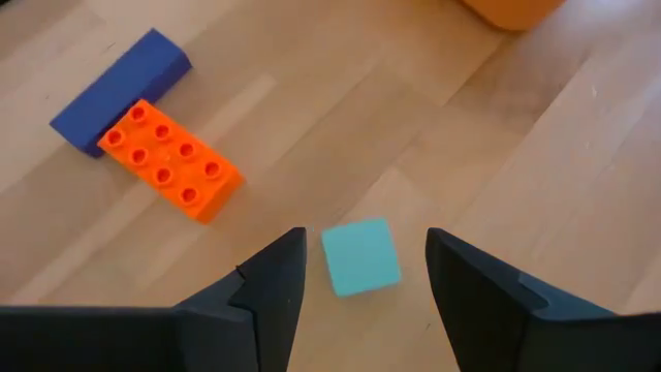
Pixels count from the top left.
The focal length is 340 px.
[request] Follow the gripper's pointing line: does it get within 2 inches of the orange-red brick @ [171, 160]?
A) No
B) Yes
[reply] A
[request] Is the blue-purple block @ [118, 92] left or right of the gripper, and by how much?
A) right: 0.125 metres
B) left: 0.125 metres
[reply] B
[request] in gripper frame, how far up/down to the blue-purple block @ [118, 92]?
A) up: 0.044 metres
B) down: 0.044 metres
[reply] A
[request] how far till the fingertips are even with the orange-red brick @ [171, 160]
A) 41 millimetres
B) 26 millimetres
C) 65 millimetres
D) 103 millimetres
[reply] C
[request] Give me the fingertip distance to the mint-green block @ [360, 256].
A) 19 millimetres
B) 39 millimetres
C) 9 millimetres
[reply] B
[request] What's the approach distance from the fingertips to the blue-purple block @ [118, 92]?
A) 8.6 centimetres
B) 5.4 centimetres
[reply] A
